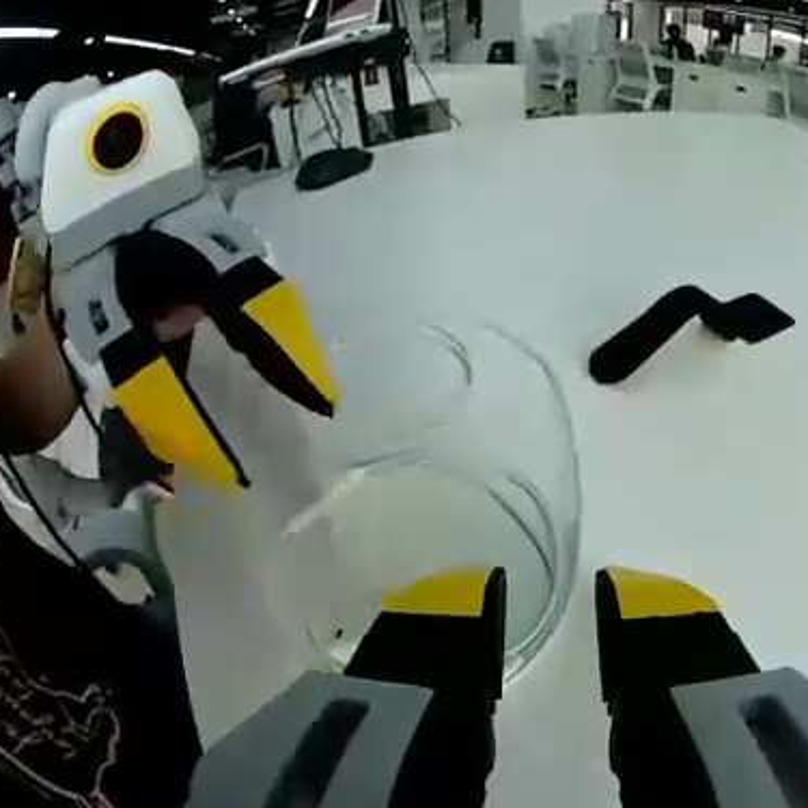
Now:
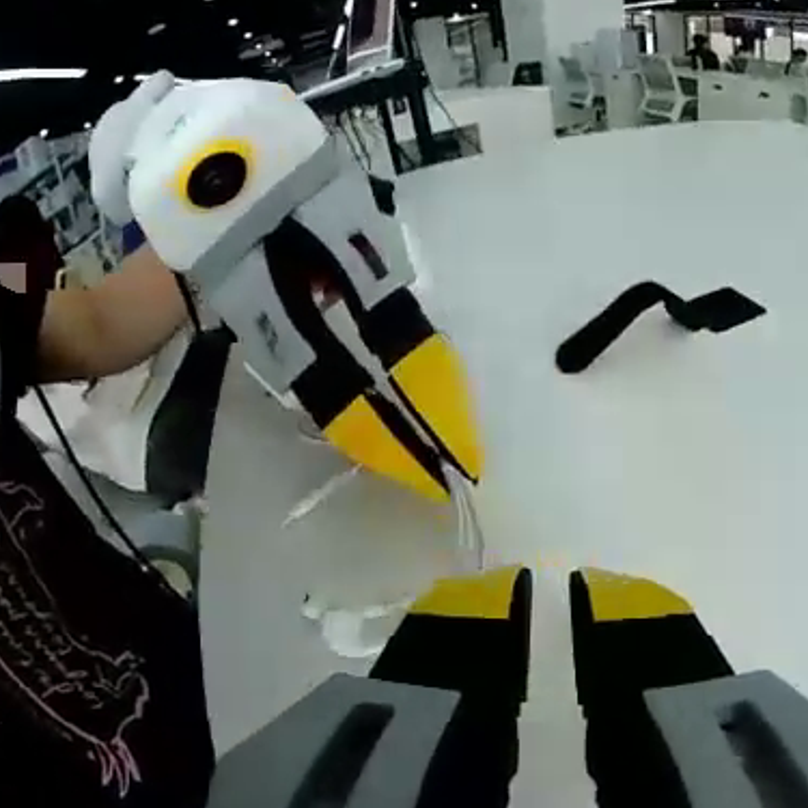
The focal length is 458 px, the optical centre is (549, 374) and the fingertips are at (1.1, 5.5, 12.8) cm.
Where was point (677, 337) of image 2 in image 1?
[710, 346]
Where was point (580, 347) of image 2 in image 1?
[616, 357]
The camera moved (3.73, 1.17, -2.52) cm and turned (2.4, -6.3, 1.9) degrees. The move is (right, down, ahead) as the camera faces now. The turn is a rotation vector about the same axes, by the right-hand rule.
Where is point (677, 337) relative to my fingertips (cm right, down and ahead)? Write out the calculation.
Same point in image 1: (710, 346)
Lens distortion: small
With the camera's turn undone = (710, 346) rotated by (-2.4, 6.3, -1.9) degrees = (768, 358)
Shift in x = 768 − 677 = 91 px
Pixels from centre = 768 − 549 = 219 px
Depth = (focal length × move right − pixels from centre × move ahead) ÷ shift = (458 × 3.73 − 219 × (-2.52)) ÷ 91 = (1708.34 − (-551.88)) ÷ 91 = 2260.22 ÷ 91 = 24.8 cm
Right of the camera ≈ 7.2 cm
Down from the camera ≈ -2.1 cm
Offset = (right, down, depth) − fingertips = (7.2, -2.1, 24.8) − (1.1, 5.5, 12.8) = (6.1, -7.6, 12.0) cm
If I closed now, would that point be between the fingertips? no
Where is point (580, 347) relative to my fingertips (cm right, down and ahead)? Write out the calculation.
Same point in image 1: (616, 357)
Lens distortion: small
With the camera's turn undone = (616, 357) rotated by (-2.4, 6.3, -1.9) degrees = (668, 373)
Shift in x = 668 − 580 = 88 px
Pixels from centre = 668 − 549 = 119 px
Depth = (focal length × move right − pixels from centre × move ahead) ÷ shift = (458 × 3.73 − 119 × (-2.52)) ÷ 88 = (1708.34 − (-299.88)) ÷ 88 = 2008.22 ÷ 88 = 22.8 cm
Right of the camera = (x − centre x) × depth ÷ focal length = (580 − 549) × 22.8 ÷ 458 = 1.5 cm
Down from the camera = (y − centre y) × depth ÷ focal length = (347 − 374) × 22.8 ÷ 458 = -1.3 cm
Offset = (right, down, depth) − fingertips = (1.5, -1.3, 22.8) − (1.1, 5.5, 12.8) = (0.4, -6.8, 10.0) cm
If I closed now, would that point be between the fingertips? no
